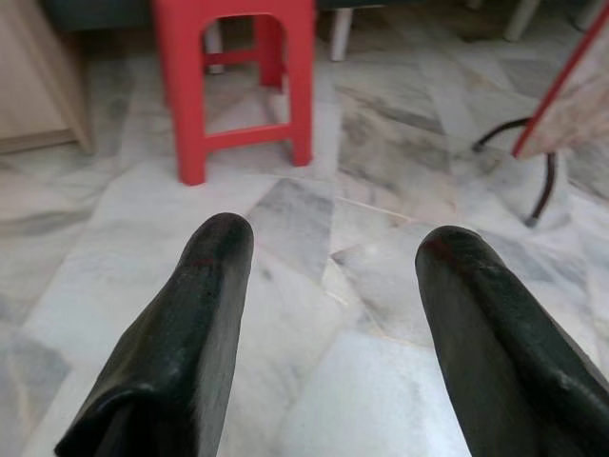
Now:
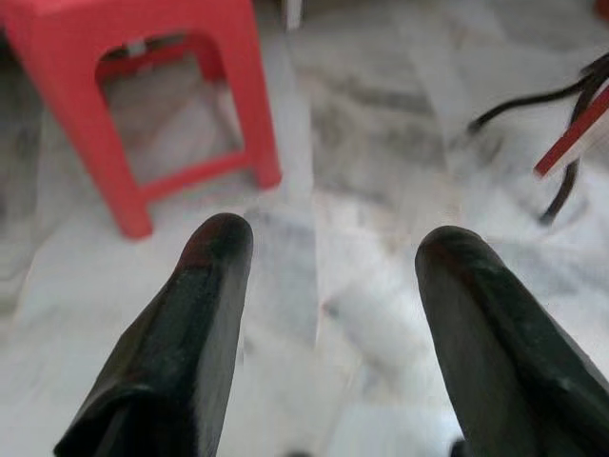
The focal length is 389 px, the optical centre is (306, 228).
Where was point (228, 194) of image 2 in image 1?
[268, 165]
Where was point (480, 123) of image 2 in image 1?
[480, 144]
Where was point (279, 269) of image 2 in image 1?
[300, 224]
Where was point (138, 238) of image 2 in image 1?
[192, 186]
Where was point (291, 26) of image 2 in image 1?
[336, 58]
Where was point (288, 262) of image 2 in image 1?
[309, 219]
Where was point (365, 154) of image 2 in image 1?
[383, 154]
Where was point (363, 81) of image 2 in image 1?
[389, 103]
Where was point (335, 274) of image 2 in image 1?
[346, 234]
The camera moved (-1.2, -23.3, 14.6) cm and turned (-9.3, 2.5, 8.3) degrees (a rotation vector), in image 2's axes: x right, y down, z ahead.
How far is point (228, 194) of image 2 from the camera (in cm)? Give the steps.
Match in image 1: (268, 165)
Lens distortion: small
Without the rotation = (268, 165) rotated by (9.3, -2.5, -8.3) degrees = (235, 105)
Disparity in y = 105 − 194 = -89 px
Pixels from centre = 105 − 228 = -123 px
Depth = (focal length × move down − pixels from centre × move ahead) / disparity = (389 × (-23.3) − (-123) × 14.6) / (-89) = (-9063.7 − (-1795.8)) / (-89) = -7267.9 / (-89) = 81.7 cm
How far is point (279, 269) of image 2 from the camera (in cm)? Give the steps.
Match in image 1: (300, 224)
Lens distortion: small
Without the rotation = (300, 224) rotated by (9.3, -2.5, -8.3) degrees = (278, 163)
Disparity in y = 163 − 269 = -106 px
Pixels from centre = 163 − 228 = -65 px
Depth = (focal length × move down − pixels from centre × move ahead) / disparity = (389 × (-23.3) − (-65) × 14.6) / (-106) = (-9063.7 − (-949)) / (-106) = -8114.7 / (-106) = 76.6 cm
